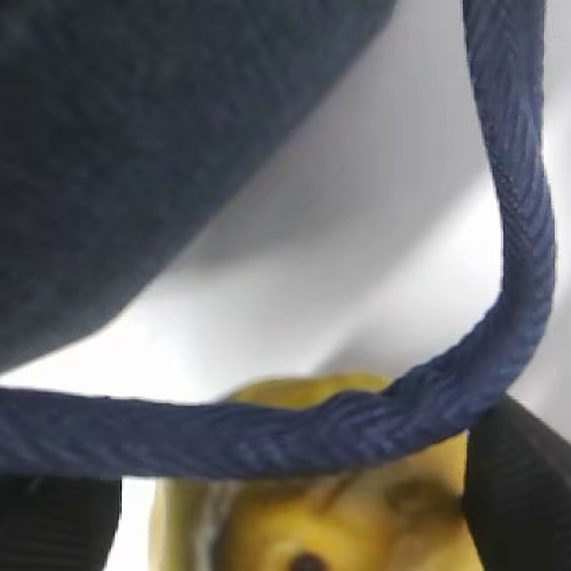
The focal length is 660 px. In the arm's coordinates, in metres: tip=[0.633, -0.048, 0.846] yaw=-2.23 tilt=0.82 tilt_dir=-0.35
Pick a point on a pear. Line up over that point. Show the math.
Pear: pixel (315, 543)
Going straight down, the gripper lands at: (364, 469)
Error right in the image ≈ 0.006 m (measured in the arm's xy plane; from this camera angle, the point appears left of the landing spot)
Error up in the image ≈ -0.018 m
Image right, in the arm's axes = (cos(yaw), sin(yaw)) = (cos(-2.23), sin(-2.23)) = (-0.612, -0.790)
Image up, in the arm's axes = (-sin(yaw), cos(yaw)) = (0.790, -0.612)
Move = error right * image right + error up * image up = 0.006 * (-0.612, -0.790) + (-0.018) * (0.790, -0.612) = (-0.018, 0.006) m
Target = tip + move = (0.633, -0.048) + (-0.018, 0.006) = (0.615, -0.042) m
Distance to move = sqrt((-0.018)^2 + 0.006^2) = 0.019 m
Lined up before moving (within 0.02 m)? 0.019 < 0.02, so yes
